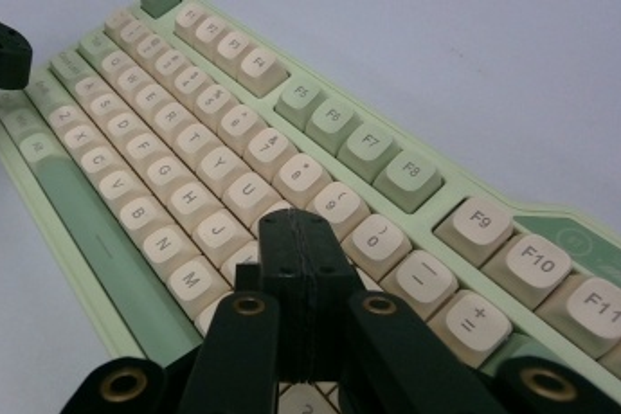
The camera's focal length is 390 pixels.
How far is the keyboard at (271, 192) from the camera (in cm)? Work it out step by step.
Physical size ≈ 24.6 cm
Edges: (6, 164), (604, 228)
Size in the image = sqrt((604 - 6)^2 + (228 - 164)^2) = 601 px
Distance = focal length * physical size / size in the image = 390 * 24.6 / 601 = 16.0 cm
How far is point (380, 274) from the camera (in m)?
0.128
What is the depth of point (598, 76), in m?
0.196
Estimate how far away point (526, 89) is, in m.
0.198
